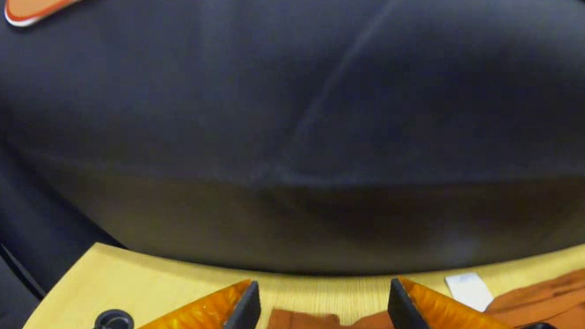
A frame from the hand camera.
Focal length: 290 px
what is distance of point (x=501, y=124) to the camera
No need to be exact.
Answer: 154 mm.
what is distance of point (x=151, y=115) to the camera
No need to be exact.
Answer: 186 mm.
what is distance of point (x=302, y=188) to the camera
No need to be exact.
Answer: 200 mm.
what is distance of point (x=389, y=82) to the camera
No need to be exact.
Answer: 154 mm.
